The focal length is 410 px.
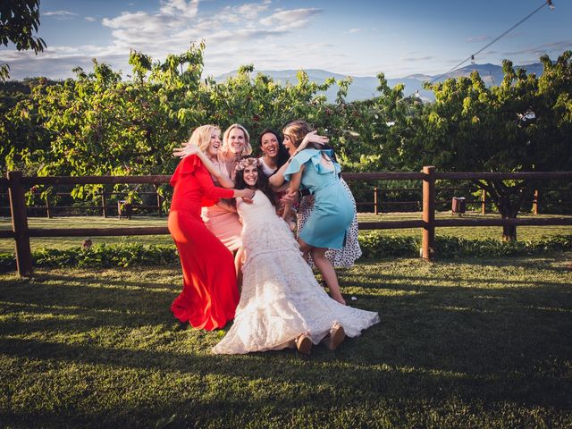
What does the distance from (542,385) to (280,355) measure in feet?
6.13

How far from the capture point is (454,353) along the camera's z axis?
10.7ft

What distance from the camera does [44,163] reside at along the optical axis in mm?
8492

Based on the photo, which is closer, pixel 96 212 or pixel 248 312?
pixel 248 312

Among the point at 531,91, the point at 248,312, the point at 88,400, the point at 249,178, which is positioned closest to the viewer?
the point at 88,400

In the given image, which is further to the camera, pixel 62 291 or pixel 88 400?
pixel 62 291

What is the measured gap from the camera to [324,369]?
3.07 m

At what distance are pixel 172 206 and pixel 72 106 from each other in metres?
4.96

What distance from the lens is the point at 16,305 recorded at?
463 centimetres

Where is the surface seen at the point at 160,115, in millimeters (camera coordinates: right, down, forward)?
(-2371, -1864, 7699)

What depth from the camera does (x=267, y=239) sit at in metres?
4.00

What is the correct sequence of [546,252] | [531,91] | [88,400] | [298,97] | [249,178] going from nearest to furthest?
[88,400] → [249,178] → [546,252] → [298,97] → [531,91]

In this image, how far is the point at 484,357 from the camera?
3182 millimetres

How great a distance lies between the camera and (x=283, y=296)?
3.54 meters

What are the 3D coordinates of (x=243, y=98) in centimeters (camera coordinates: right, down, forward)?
(-81, -220, 776)

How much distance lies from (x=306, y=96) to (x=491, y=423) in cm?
751

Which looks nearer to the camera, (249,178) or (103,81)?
(249,178)

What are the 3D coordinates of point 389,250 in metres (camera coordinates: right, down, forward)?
(1.75, 0.62, 6.93)

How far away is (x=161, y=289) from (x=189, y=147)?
6.35 ft

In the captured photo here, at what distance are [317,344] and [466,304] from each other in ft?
6.36

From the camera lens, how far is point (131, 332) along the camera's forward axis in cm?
384

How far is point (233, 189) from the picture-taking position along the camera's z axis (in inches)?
171

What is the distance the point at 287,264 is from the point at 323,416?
158cm
